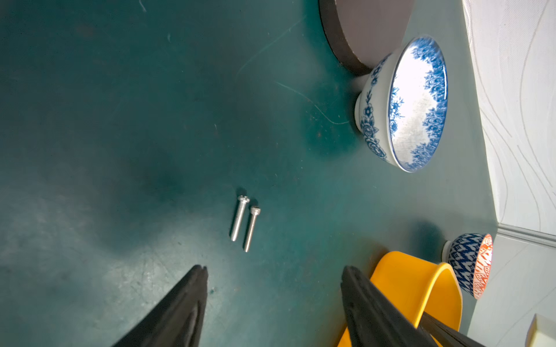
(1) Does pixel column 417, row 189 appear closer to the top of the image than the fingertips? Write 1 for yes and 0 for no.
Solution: 1
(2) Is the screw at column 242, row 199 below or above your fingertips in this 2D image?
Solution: above
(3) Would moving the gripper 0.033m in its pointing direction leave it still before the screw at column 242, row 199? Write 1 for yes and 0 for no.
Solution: 1
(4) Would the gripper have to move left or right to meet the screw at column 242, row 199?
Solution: left
